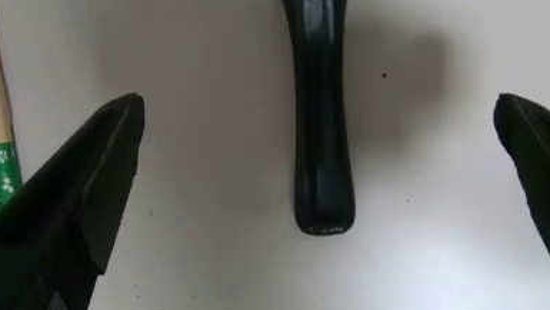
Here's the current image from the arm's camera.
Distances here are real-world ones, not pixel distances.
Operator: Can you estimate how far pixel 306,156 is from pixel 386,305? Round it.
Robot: roughly 8 cm
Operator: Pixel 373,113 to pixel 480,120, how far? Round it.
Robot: roughly 4 cm
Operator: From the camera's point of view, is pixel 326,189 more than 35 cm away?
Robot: no
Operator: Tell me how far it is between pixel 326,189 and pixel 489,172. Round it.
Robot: roughly 7 cm
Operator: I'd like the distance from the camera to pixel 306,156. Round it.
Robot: roughly 17 cm
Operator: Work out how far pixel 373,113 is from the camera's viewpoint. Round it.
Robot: roughly 18 cm
